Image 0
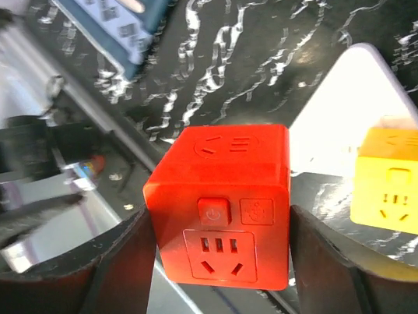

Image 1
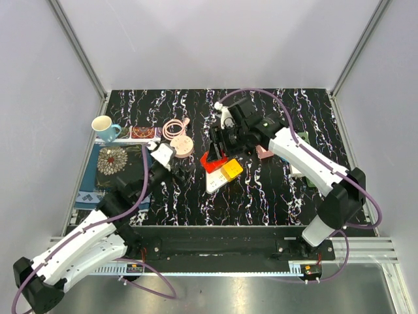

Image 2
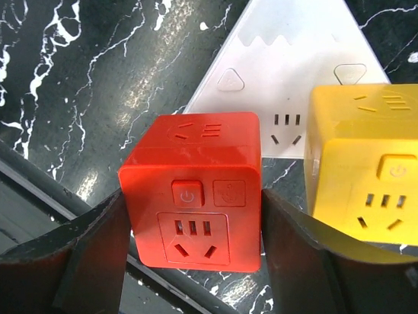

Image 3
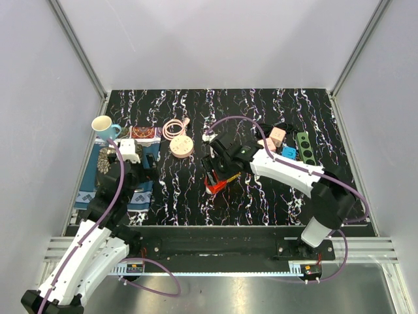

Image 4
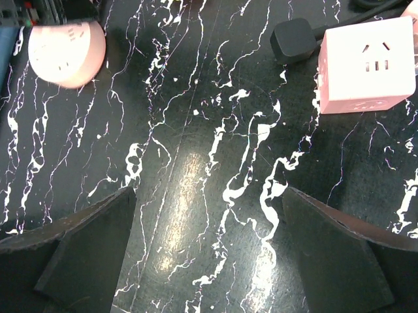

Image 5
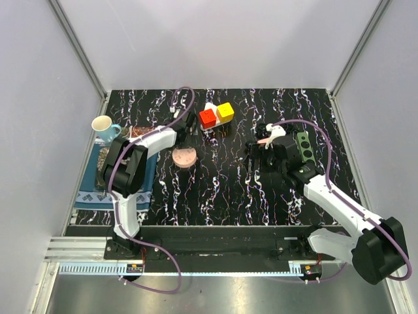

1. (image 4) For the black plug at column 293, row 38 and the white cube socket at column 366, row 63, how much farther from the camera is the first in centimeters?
Approximately 3.7 centimetres
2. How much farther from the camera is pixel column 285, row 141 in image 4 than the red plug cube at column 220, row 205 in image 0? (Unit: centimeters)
14.6 centimetres
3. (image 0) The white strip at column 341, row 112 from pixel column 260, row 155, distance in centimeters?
Approximately 16.4 centimetres
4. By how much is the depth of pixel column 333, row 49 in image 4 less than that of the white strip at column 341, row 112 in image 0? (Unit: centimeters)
6.2 centimetres
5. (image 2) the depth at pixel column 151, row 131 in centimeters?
Approximately 15.2 centimetres
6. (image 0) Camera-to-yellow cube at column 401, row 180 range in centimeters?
Approximately 20.0 centimetres
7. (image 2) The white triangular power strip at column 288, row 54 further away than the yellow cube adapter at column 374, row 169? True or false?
True
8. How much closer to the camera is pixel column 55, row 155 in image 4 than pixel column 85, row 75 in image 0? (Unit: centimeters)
15.3 centimetres
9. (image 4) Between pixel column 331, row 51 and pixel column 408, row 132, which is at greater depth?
Pixel column 408, row 132
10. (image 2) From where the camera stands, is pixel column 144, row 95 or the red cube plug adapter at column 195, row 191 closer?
The red cube plug adapter at column 195, row 191
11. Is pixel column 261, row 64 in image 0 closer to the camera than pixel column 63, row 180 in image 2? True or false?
False
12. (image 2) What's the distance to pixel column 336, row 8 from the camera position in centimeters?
Approximately 14.7 centimetres
